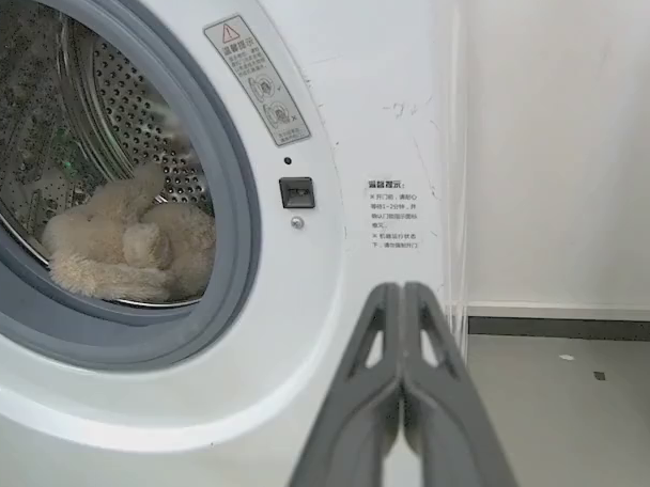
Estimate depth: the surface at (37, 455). 0.561 m.
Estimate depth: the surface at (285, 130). 0.347 m.
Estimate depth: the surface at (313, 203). 0.364 m.
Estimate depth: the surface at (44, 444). 0.549 m.
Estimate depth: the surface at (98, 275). 0.572 m.
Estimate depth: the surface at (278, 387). 0.450 m.
